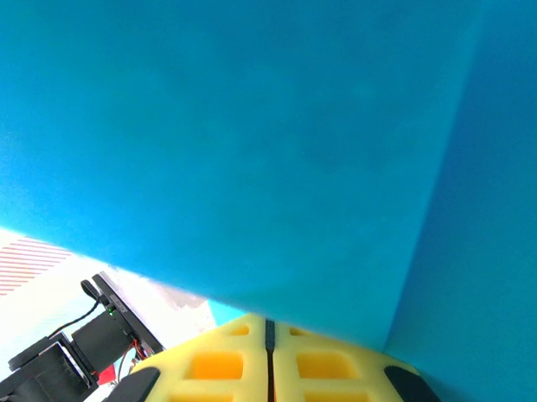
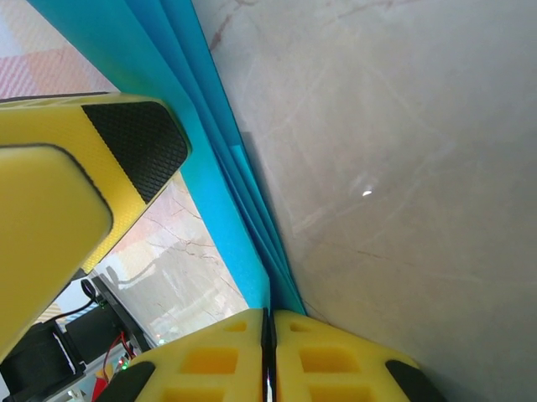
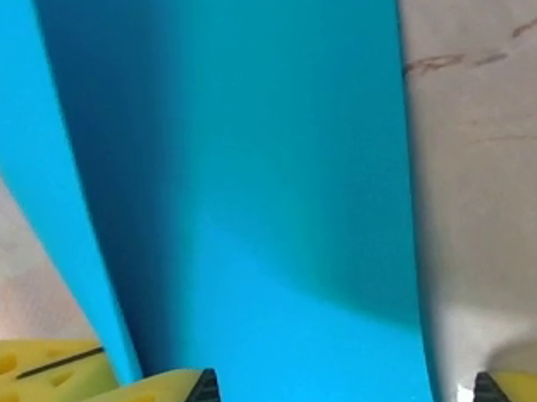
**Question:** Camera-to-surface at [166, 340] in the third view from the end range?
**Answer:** The surface at [166, 340] in the third view from the end is at a depth of 37 centimetres.

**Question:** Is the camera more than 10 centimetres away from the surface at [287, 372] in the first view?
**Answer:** no

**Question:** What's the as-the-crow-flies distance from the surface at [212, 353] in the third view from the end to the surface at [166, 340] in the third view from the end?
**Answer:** The surface at [212, 353] in the third view from the end and the surface at [166, 340] in the third view from the end sit about 34 centimetres from each other.

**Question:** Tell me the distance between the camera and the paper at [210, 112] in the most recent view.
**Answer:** The range from the camera to the paper at [210, 112] in the most recent view is 10 centimetres.

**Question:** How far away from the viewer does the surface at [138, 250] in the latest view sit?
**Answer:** The surface at [138, 250] in the latest view is at a depth of 13 centimetres.

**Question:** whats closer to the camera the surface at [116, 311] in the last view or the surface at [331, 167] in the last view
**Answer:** Of the surface at [116, 311] in the last view and the surface at [331, 167] in the last view, nearest the camera position is the surface at [331, 167] in the last view.

